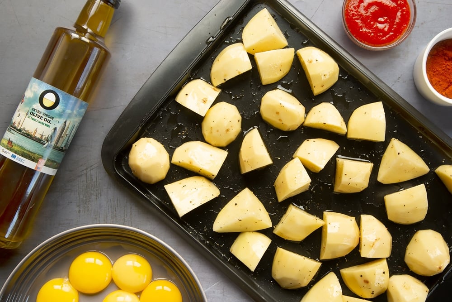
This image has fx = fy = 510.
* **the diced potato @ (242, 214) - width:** 31 mm.
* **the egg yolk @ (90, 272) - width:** 37 mm.
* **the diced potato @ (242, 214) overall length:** 44 mm.
